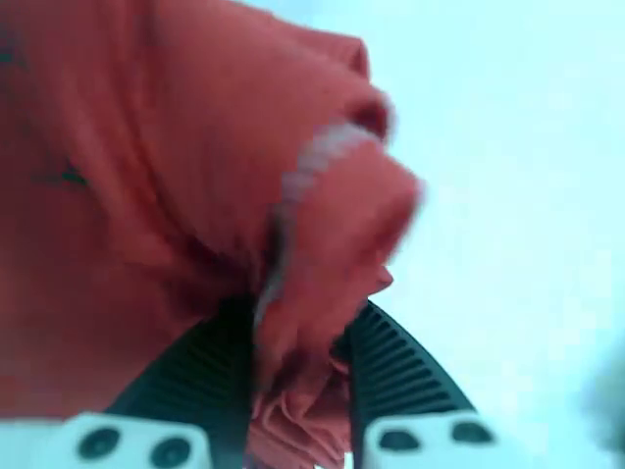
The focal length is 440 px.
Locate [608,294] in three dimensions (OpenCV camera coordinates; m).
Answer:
(0.109, 0.022, 0.160)

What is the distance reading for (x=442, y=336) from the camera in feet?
0.550

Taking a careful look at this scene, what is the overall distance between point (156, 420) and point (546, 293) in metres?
0.140

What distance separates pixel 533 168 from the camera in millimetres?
145

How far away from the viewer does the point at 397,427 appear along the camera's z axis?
7.6 centimetres

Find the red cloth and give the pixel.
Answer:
(294, 254)

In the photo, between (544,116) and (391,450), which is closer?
(391,450)

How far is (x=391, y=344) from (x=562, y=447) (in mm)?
137

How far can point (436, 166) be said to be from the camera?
0.146m

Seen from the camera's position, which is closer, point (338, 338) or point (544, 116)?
point (338, 338)

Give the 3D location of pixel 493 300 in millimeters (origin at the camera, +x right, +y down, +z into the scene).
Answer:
(66, 24, 162)

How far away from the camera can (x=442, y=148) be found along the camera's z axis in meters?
0.144

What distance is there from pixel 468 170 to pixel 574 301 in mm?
66

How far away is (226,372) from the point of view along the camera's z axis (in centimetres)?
9.5

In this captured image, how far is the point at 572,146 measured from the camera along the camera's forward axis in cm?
14.2

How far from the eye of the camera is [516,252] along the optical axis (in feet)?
0.511

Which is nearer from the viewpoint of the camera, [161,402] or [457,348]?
[161,402]

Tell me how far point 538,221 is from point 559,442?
3.99 inches
